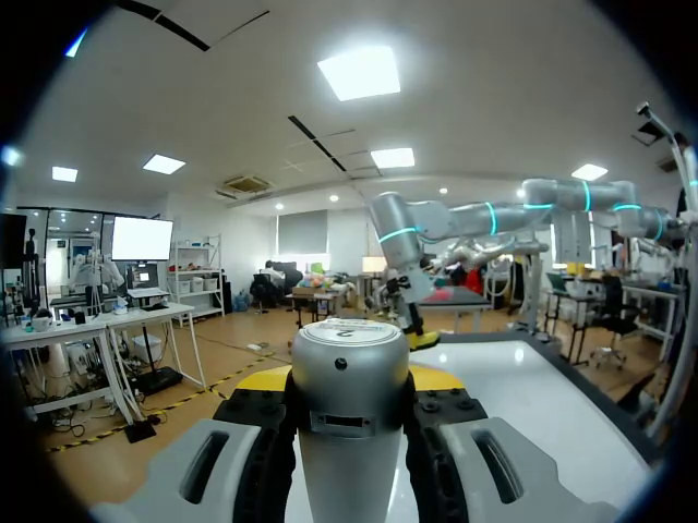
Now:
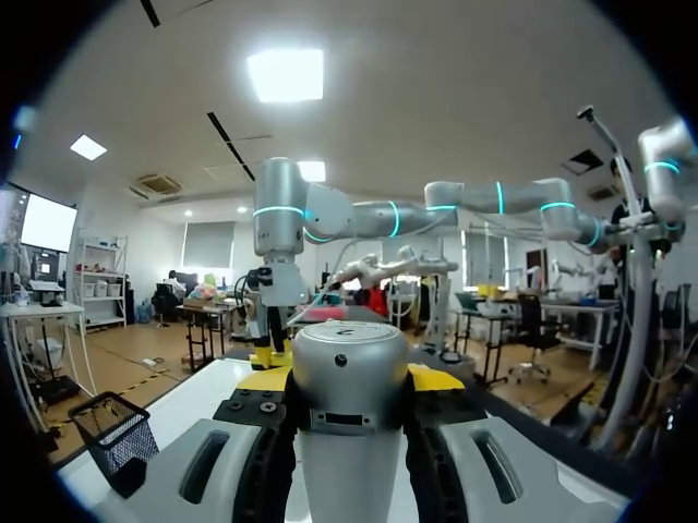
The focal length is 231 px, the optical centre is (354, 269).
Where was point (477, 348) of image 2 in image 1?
[564, 329]
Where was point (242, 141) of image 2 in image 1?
[327, 137]
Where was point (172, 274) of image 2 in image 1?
[269, 263]
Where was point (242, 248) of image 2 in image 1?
[338, 234]
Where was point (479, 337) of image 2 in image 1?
[567, 317]
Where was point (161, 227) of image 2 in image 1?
[252, 222]
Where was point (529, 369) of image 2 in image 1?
[608, 354]
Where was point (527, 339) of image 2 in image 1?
[608, 322]
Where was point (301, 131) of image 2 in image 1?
[385, 122]
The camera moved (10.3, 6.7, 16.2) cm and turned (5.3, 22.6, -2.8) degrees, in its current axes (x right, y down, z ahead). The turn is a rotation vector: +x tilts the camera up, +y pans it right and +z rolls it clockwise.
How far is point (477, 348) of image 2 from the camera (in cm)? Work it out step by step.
In image 1: (564, 329)
Lens distortion: too large to triangulate
Estimated depth: about 295.0 cm
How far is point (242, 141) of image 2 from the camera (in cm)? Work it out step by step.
In image 1: (327, 137)
Lens distortion: too large to triangulate
Estimated depth: about 222.6 cm
